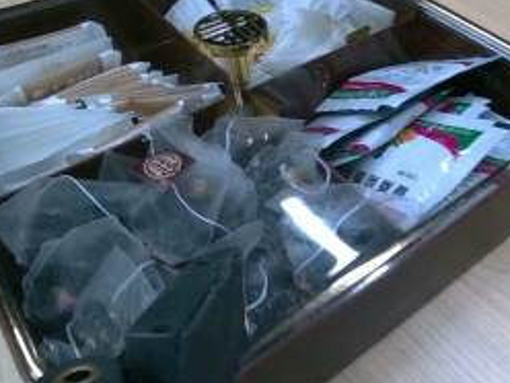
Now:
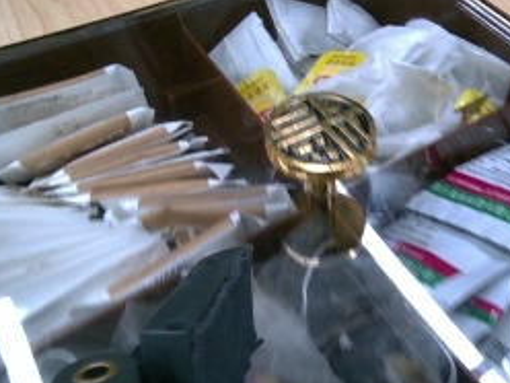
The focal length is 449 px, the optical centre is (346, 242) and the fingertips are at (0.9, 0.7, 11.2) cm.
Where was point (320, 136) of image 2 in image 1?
[230, 31]
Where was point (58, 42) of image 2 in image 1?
[46, 4]
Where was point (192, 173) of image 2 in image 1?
[149, 85]
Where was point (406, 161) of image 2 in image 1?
[307, 70]
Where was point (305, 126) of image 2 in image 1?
[220, 27]
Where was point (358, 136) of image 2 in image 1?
[256, 30]
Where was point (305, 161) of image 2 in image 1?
[220, 44]
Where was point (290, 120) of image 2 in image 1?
[211, 25]
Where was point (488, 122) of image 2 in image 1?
[369, 44]
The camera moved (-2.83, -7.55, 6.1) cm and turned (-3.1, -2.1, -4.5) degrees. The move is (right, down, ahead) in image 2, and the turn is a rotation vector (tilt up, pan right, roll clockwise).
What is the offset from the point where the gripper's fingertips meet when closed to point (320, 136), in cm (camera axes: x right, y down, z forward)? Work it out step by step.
In image 1: (230, 31)
Lens distortion: small
Without the rotation = (230, 31) rotated by (3.1, 2.1, 4.5) degrees = (263, -6)
Parallax in y = -6 - 136 = -142 px
Pixels from centre = -6 - 242 = -248 px
Depth = (focal length * move down - pixels from centre * move ahead) / parallax = (449 * (-7.55) - (-248) * 6.1) / (-142) = (-3389.95 - (-1512.8)) / (-142) = -1877.15 / (-142) = 13.2 cm
Right of the camera = (x - centre x) * depth / focal length = (320 - 346) * 13.2 / 449 = -0.8 cm
Down from the camera = (y - centre y) * depth / focal length = (136 - 242) * 13.2 / 449 = -3.1 cm
From the fingertips = (right, down, depth) - fingertips = (-0.8, -3.1, 13.2) - (0.9, 0.7, 11.2) = (-1.7, -3.8, 2.0) cm
Between the fingers? no
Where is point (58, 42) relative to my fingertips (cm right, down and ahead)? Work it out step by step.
In image 1: (46, 4)
Lens distortion: small
Without the rotation = (46, 4) rotated by (3.1, 2.1, 4.5) degrees = (81, -45)
Parallax in y = -45 - 42 = -87 px
Pixels from centre = -45 - 242 = -287 px
Depth = (focal length * move down - pixels from centre * move ahead) / parallax = (449 * (-7.55) - (-287) * 6.1) / (-87) = (-3389.95 - (-1750.7)) / (-87) = -1639.25 / (-87) = 18.8 cm
Right of the camera ≈ -12.2 cm
Down from the camera ≈ -8.5 cm
From the fingertips = (right, down, depth) - fingertips = (-12.2, -8.5, 18.8) - (0.9, 0.7, 11.2) = (-13.1, -9.2, 7.6) cm
Between the fingers? no
